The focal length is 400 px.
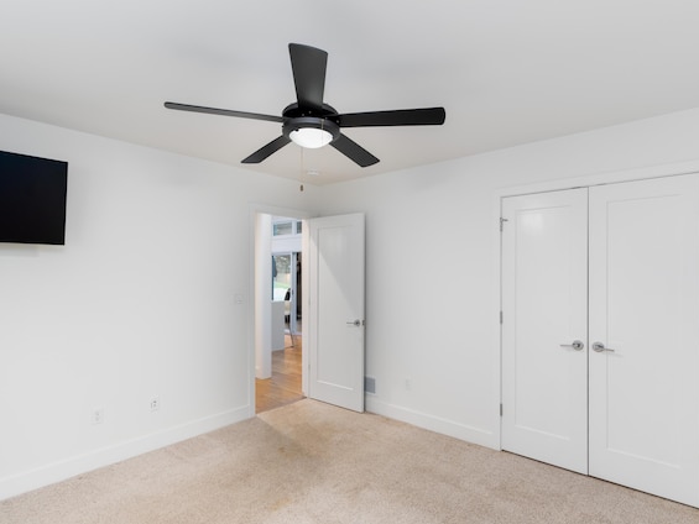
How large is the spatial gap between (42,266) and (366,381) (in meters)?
3.05

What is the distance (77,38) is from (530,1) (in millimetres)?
1964

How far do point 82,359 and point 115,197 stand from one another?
1267 millimetres

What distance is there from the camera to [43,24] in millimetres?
1736

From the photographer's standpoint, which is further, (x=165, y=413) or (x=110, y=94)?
(x=165, y=413)

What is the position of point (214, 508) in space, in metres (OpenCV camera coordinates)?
(-0.85, 1.55, 2.51)

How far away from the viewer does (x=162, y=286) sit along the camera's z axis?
3478 millimetres

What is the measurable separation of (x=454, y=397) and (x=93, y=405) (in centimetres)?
296

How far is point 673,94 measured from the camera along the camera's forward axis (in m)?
2.34

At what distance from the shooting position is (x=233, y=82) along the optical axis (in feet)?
7.26

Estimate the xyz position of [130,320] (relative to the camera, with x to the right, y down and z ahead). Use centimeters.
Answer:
(-178, 48, 328)

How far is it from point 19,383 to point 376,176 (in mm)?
3438

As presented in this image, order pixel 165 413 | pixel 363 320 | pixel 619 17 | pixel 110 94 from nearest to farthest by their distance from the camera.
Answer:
pixel 619 17 < pixel 110 94 < pixel 165 413 < pixel 363 320

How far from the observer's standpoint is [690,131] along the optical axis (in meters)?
2.55

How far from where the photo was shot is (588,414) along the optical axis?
9.59 feet

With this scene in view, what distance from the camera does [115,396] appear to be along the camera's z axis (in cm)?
318

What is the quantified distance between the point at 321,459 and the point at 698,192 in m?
3.25

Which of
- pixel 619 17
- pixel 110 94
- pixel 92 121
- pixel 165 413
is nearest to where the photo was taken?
pixel 619 17

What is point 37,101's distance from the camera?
2.52 metres

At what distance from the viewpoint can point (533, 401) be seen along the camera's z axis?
10.4 feet

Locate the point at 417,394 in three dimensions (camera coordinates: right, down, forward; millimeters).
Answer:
(667, 1302, 3883)

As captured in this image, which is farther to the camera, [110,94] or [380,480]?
[380,480]

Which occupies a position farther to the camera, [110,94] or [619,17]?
[110,94]
